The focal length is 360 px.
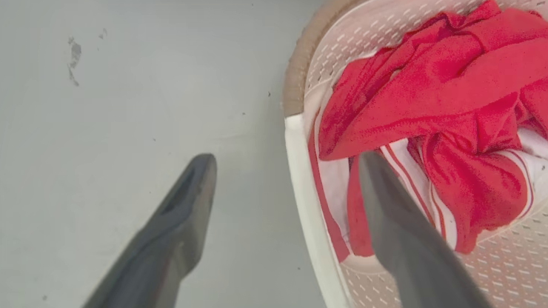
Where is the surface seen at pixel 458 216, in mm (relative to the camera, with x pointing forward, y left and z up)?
(313, -163, -56)

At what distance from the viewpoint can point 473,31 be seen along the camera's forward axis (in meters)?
0.274

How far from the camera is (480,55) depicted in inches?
10.83

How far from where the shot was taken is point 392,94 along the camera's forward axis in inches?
11.44

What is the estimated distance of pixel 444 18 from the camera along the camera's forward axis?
27.4 centimetres

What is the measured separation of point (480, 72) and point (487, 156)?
2.86 inches

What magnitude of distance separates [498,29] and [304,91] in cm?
17.9

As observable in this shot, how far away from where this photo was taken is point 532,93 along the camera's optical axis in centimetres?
27.7

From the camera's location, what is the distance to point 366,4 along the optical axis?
0.741ft

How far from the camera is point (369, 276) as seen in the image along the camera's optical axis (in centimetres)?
30.7

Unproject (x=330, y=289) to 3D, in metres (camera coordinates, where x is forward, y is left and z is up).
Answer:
(0.190, -0.030, -0.070)

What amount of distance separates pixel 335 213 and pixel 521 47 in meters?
0.206

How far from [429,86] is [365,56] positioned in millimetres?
58

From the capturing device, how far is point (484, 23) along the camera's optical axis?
0.273 meters

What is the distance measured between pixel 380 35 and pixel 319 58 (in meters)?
0.072

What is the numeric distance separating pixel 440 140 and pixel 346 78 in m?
0.094

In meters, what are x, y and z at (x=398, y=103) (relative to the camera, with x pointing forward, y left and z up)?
(0.289, -0.101, 0.042)

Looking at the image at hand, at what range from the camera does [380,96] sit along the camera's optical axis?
294 millimetres
